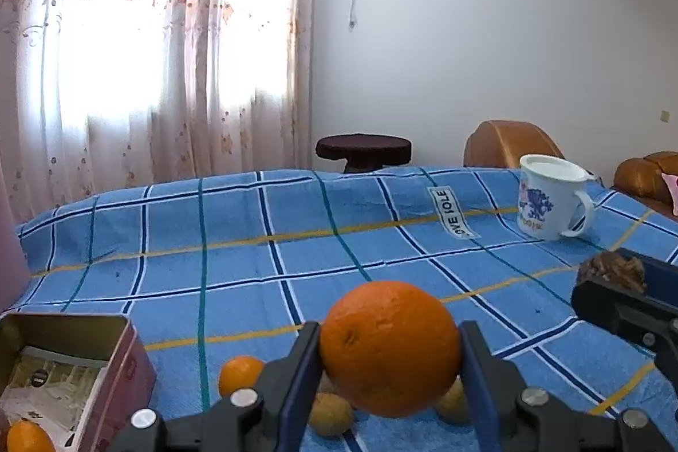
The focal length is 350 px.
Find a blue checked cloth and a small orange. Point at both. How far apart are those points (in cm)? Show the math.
Blue checked cloth: at (216, 267), depth ≈ 32.7 cm
Small orange: at (388, 340), depth ≈ 9.6 cm
Gap in the image plane ≈ 17.6 cm
Depth gap = 32.7 - 9.6 = 23.1 cm
Total distance = sqrt(gap in the image plane^2 + depth gap^2) = sqrt(17.6^2 + 23.1^2) = 29.0 cm
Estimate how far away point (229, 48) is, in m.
1.417
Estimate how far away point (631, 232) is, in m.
0.393
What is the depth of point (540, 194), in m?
0.416
